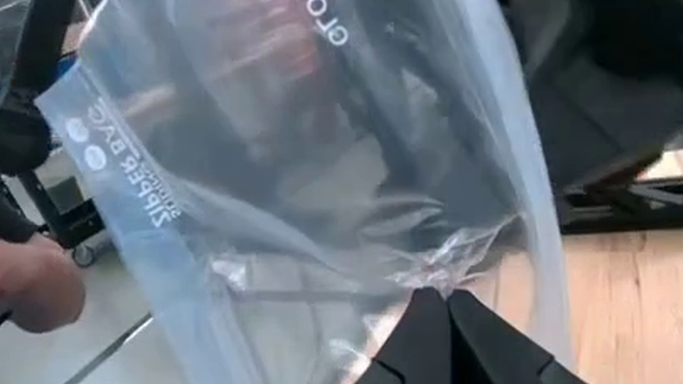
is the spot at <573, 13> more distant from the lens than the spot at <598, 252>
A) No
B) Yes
A)
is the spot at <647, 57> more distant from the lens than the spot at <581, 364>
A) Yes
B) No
B)
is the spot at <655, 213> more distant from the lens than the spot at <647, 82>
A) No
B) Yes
B)
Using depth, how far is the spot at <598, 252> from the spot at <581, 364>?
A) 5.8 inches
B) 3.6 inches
A)
